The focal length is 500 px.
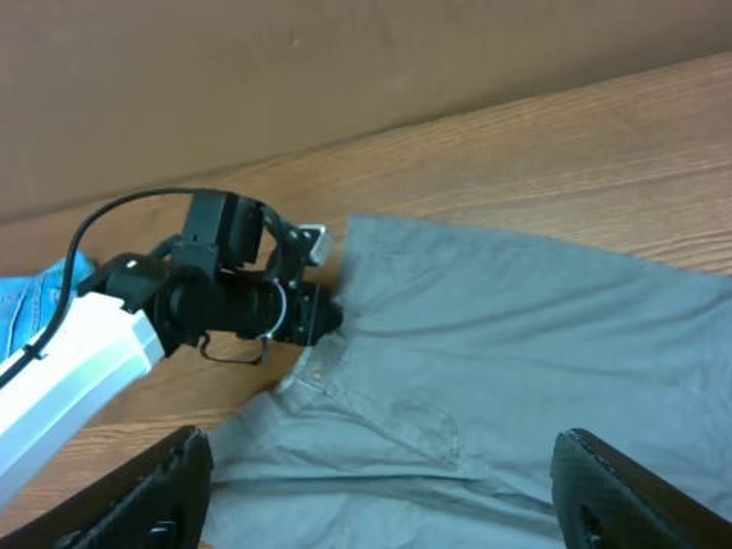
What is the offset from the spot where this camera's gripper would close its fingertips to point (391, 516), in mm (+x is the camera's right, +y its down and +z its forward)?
(24, 213, 410)

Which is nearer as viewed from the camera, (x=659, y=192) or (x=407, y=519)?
(x=407, y=519)

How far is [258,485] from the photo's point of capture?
0.559 m

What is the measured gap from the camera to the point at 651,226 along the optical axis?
0.554m

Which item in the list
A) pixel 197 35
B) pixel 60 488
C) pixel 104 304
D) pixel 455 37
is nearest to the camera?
pixel 104 304

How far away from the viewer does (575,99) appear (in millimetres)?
656

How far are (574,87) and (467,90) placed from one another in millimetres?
147

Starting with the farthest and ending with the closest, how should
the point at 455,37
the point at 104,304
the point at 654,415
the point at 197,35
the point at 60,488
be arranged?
the point at 60,488
the point at 455,37
the point at 197,35
the point at 654,415
the point at 104,304

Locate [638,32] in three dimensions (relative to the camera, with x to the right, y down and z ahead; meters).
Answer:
(0.340, -0.301, 0.600)

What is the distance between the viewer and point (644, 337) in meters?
0.505

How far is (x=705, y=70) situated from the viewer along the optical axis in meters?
0.618

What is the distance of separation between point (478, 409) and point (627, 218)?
282 mm

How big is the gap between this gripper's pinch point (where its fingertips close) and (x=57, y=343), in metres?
0.314

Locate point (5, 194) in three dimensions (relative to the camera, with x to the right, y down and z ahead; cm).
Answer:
(-58.0, -12.9, 80.5)

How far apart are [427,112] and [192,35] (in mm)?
321

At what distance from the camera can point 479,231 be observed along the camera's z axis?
2.009ft

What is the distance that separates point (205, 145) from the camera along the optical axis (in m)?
0.728

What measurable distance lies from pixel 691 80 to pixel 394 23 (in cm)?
39.4

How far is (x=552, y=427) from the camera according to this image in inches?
19.51

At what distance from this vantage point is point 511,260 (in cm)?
58.5

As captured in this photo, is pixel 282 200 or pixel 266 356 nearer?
pixel 266 356

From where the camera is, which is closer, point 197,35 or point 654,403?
point 654,403

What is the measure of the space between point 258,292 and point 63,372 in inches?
7.37

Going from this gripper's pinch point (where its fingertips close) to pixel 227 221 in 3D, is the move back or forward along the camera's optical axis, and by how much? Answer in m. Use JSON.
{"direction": "forward", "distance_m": 0.333}

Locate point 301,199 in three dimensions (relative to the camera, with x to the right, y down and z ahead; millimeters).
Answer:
(-93, -109, 718)

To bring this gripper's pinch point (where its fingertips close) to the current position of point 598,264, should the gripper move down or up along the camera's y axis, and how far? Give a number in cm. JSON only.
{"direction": "up", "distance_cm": 4.6}

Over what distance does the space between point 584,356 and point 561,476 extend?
0.471 metres
